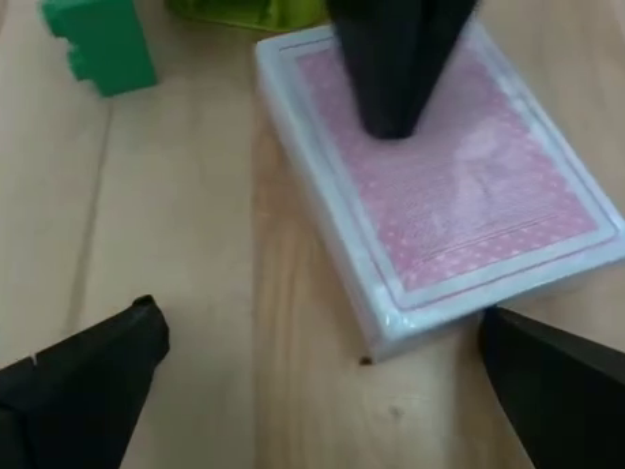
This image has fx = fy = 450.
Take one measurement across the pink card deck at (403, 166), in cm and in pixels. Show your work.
True size ≈ 6.5 cm
Edges: (314, 204), (542, 109)
Apparent size = √((542 - 314)² + (204 - 109)²) = 247 px
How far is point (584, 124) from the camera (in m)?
0.135
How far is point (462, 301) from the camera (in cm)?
9.6
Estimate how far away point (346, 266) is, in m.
0.105
